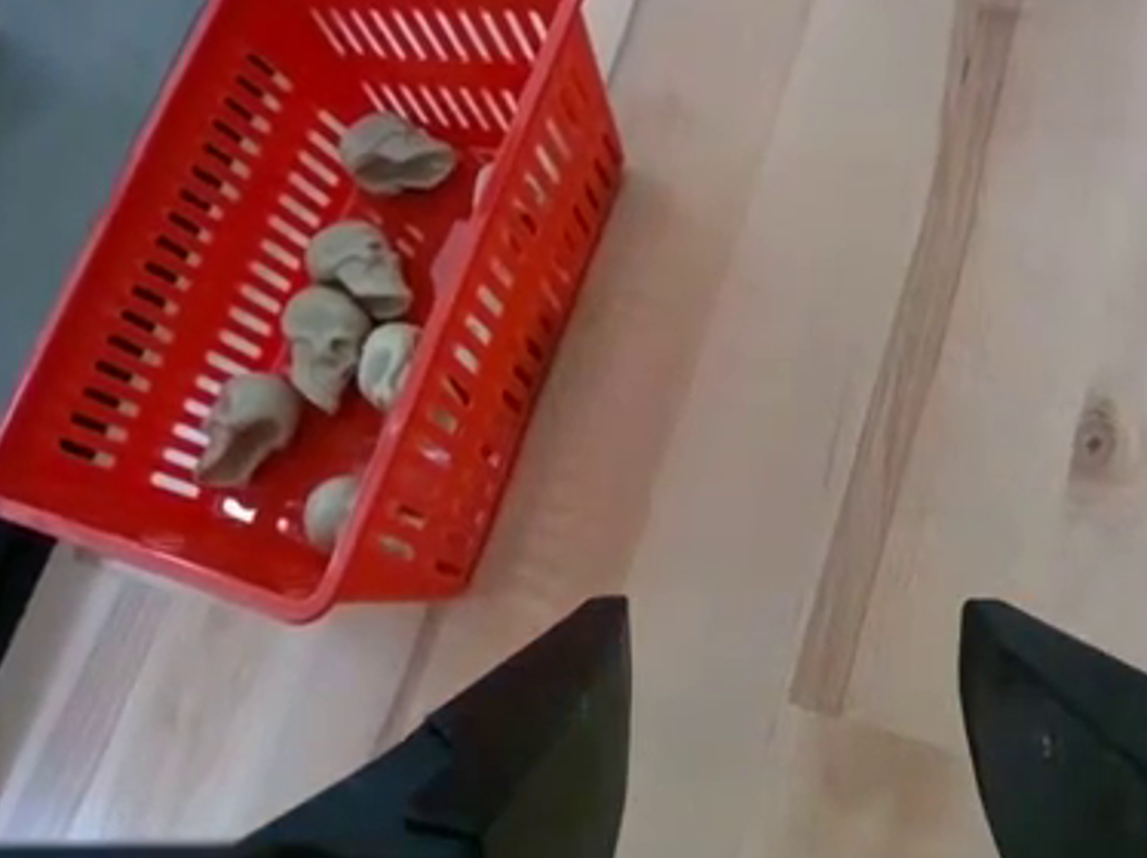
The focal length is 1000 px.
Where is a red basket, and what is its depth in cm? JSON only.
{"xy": [302, 274], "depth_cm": 28.0}
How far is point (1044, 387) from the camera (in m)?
0.209
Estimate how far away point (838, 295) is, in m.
0.232
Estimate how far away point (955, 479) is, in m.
0.209
